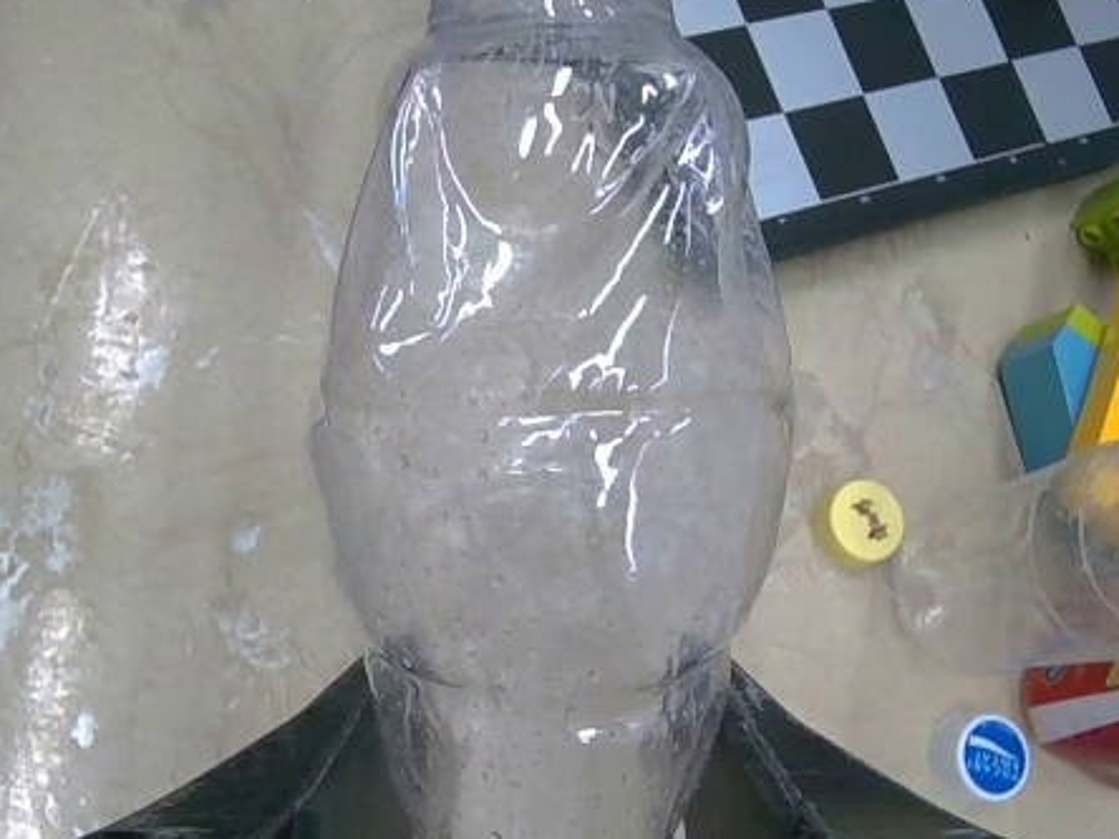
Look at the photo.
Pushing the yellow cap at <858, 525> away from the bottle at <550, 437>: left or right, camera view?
Right.
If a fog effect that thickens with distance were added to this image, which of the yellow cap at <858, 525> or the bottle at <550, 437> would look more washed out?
The yellow cap.
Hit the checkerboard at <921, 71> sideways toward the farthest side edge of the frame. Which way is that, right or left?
Left.
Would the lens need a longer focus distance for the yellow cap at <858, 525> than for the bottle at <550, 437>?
Yes.
